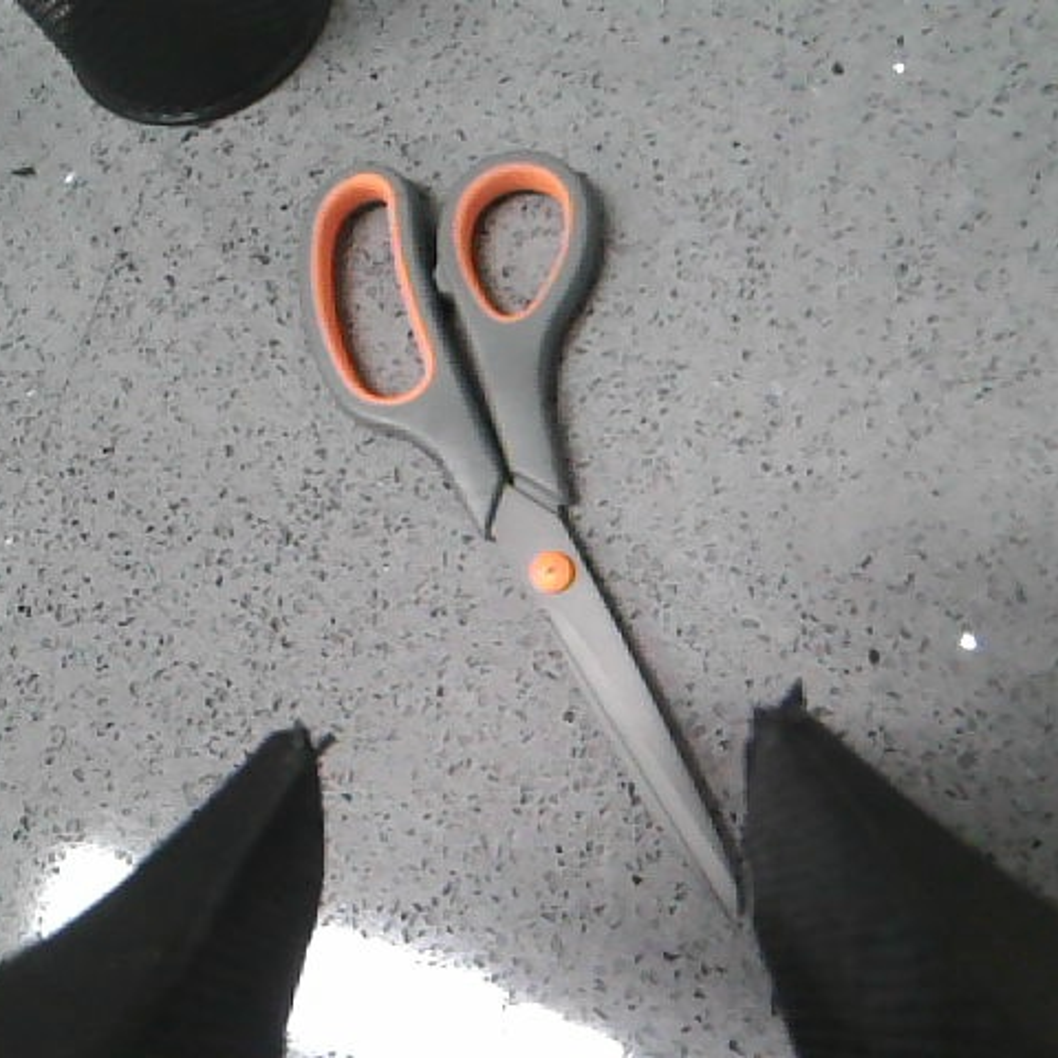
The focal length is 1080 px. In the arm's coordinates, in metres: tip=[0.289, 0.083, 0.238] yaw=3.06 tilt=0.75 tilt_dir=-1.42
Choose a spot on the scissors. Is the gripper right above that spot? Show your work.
Scissors: pixel (488, 373)
Spot straight below the gripper: (665, 855)
Error right in the image ≈ -0.034 m
Error up in the image ≈ 0.112 m
Image right, in the arm's axes = (cos(yaw), sin(yaw)) = (cos(3.06), sin(3.06)) = (-0.997, 0.082)
Image up, in the arm's axes = (-sin(yaw), cos(yaw)) = (-0.082, -0.997)
Move = error right × image right + error up × image up = -0.034 × (-0.997, 0.082) + 0.112 × (-0.082, -0.997) = (0.025, -0.114) m
Target = tip + move = (0.289, 0.083) + (0.025, -0.114) = (0.314, -0.031) m
Distance to move = √(0.025² + (-0.114)²) = 0.117 m
Lined up (within 0.02 m)? 0.117 ≥ 0.02, so no
